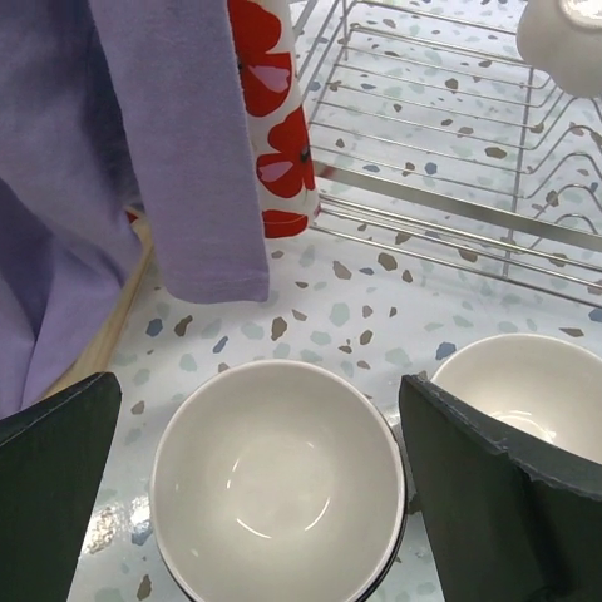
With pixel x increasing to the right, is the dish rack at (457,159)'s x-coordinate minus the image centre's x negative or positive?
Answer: positive
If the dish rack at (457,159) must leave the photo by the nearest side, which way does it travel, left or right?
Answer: right
